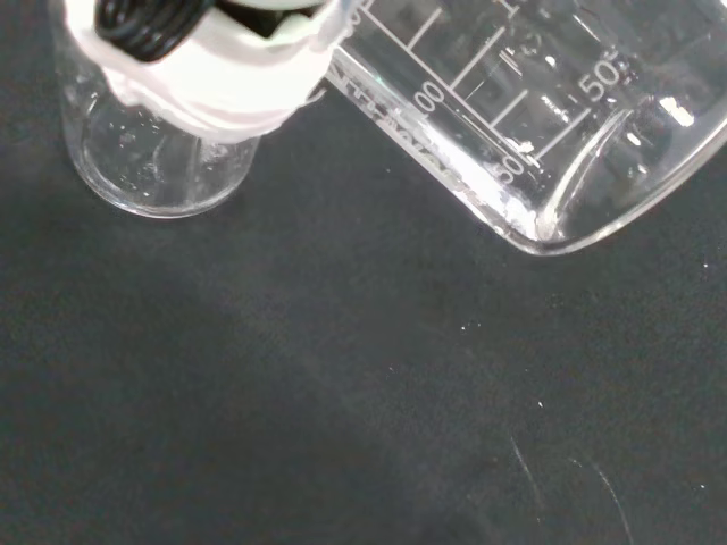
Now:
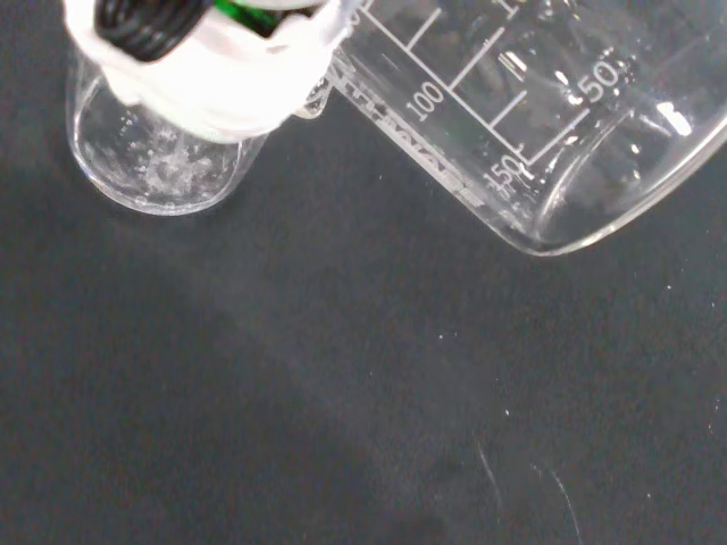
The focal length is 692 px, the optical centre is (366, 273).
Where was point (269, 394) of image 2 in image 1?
[284, 393]
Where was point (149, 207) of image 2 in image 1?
[150, 209]
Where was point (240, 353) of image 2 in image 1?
[251, 353]
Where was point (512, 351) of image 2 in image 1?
[541, 339]
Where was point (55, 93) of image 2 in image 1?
[53, 105]
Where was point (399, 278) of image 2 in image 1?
[414, 270]
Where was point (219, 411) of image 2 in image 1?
[233, 413]
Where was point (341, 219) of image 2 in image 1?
[350, 213]
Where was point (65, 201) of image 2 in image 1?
[66, 209]
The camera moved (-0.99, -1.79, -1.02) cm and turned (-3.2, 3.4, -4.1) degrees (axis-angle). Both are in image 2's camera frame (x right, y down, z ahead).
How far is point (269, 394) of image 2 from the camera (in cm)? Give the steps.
Same point in image 1: (284, 393)
Lens distortion: small
Without the rotation = (284, 393) rotated by (3.2, -3.4, 4.1) degrees = (236, 347)
Parallax in y = 347 − 394 = -47 px
Pixels from centre = 347 − 273 = 74 px
Depth = (focal length × move down − pixels from centre × move ahead) ÷ parallax = (692 × (-1.79) − 74 × (-1.02)) ÷ (-47) = (-1238.68 − (-75.48)) ÷ (-47) = -1163.2 ÷ (-47) = 24.7 cm
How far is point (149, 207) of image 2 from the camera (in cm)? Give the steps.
Same point in image 1: (150, 209)
Lens distortion: small
Without the rotation = (150, 209) rotated by (3.2, -3.4, 4.1) degrees = (109, 151)
Parallax in y = 151 − 207 = -56 px
Pixels from centre = 151 − 273 = -122 px
Depth = (focal length × move down − pixels from centre × move ahead) ÷ parallax = (692 × (-1.79) − (-122) × (-1.02)) ÷ (-56) = (-1238.68 − 124.44) ÷ (-56) = -1363.12 ÷ (-56) = 24.3 cm
